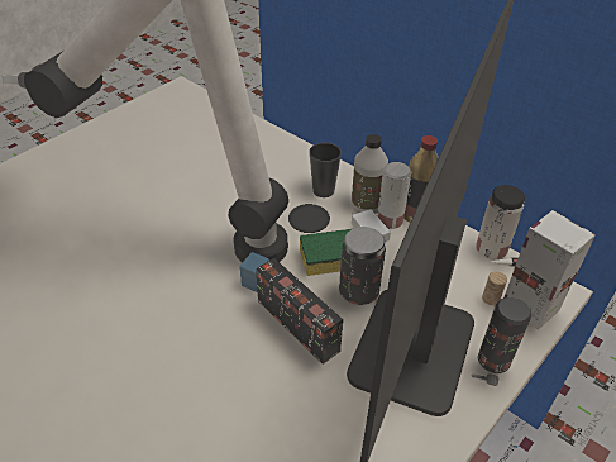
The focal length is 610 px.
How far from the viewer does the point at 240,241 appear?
114.9 cm

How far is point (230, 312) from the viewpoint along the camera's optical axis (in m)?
1.07

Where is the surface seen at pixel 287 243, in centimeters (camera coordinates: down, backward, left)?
(2.4, -116.3, 3.9)

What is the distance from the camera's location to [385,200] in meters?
1.18

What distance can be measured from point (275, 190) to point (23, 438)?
1.859 ft

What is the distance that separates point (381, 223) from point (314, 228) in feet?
0.44

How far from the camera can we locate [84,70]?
0.92 m

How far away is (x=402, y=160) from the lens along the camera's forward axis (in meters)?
1.71

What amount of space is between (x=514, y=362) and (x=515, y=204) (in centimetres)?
27.4

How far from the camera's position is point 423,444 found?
0.89 meters

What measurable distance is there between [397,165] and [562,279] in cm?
36.5

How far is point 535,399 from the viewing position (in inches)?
73.01

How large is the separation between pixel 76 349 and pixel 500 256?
30.85 inches

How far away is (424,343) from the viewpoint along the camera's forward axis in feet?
3.13

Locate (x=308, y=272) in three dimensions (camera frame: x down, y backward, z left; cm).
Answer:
(7.8, -112.6, 0.0)

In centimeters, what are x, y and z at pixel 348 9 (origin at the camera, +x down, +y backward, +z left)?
(-56.7, -157.1, -10.3)

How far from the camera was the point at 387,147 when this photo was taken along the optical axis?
1729mm

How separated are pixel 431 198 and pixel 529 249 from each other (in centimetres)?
48.5
